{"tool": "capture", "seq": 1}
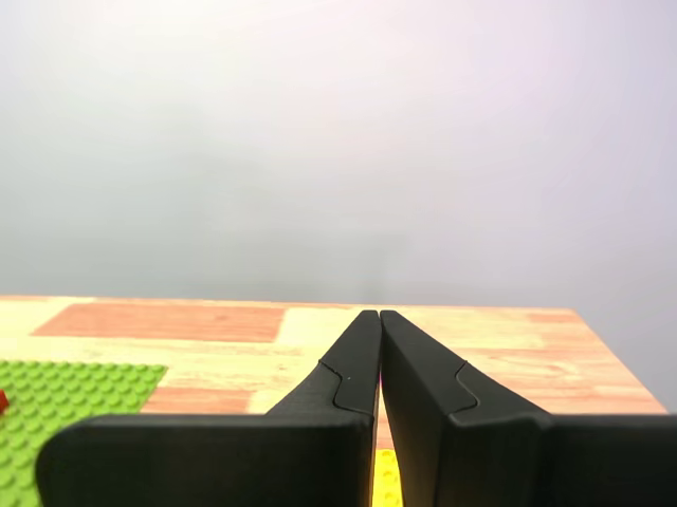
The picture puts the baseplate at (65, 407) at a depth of 36.4 centimetres.
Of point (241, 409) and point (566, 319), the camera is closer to point (241, 409).
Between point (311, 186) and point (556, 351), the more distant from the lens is point (311, 186).
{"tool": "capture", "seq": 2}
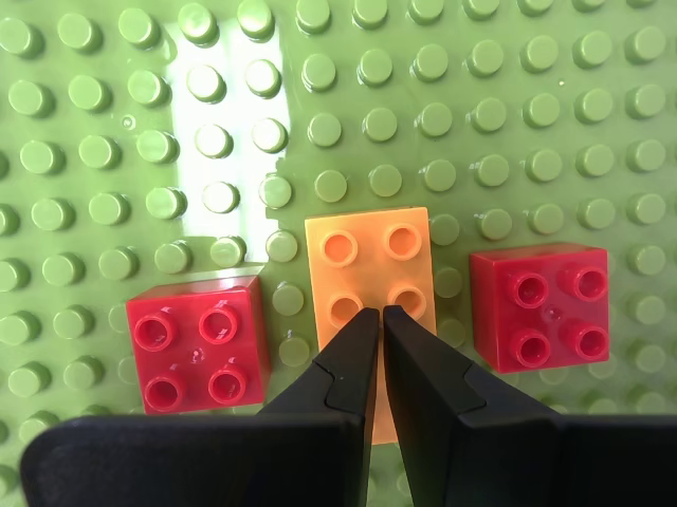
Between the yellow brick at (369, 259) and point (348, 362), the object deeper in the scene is the yellow brick at (369, 259).
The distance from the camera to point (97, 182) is 10.6 centimetres.
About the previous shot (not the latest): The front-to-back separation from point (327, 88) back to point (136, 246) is 16.9 centimetres.
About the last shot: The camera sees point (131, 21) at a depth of 9.8 centimetres.
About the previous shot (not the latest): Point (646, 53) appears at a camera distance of 86.0 centimetres.
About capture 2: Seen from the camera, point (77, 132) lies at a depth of 10.4 centimetres.
